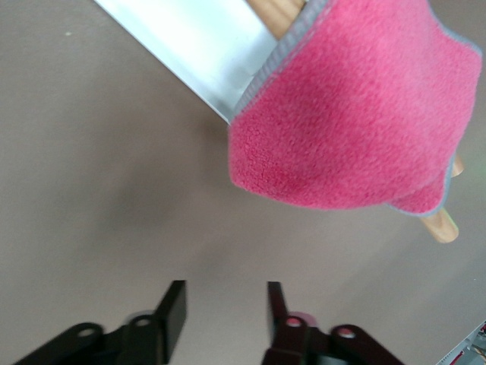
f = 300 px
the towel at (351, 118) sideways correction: 53 millimeters right
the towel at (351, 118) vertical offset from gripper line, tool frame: 93 millimeters up
